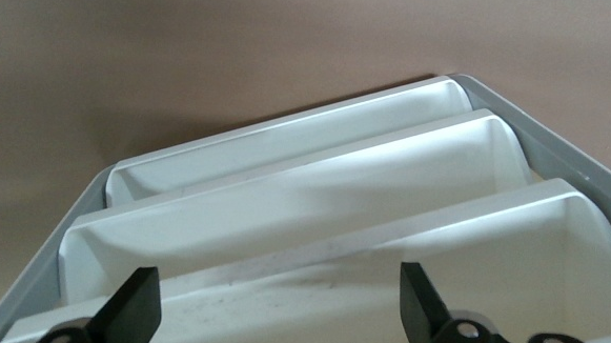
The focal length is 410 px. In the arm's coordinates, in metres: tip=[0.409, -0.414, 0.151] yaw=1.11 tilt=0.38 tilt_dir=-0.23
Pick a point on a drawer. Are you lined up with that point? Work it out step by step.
Drawer: pixel (316, 274)
Going straight down, the gripper lands at: (282, 266)
Offset right in the picture ~ 0.014 m
Offset up in the picture ~ -0.003 m
Picture right, in the arm's axes = (cos(yaw), sin(yaw)) = (cos(1.11), sin(1.11)) = (0.445, 0.896)
Picture up, in the arm's axes = (-sin(yaw), cos(yaw)) = (-0.896, 0.445)
Move = offset right * picture right + offset up * picture up = 0.014 * (0.445, 0.896) + (-0.003) * (-0.896, 0.445) = (0.009, 0.011) m
Goal = tip + move = (0.409, -0.414) + (0.009, 0.011) = (0.418, -0.403) m
Distance to move = sqrt(0.009**2 + 0.011**2) = 0.014 m
Lined up (within 0.02 m)? 0.014 < 0.02, so yes
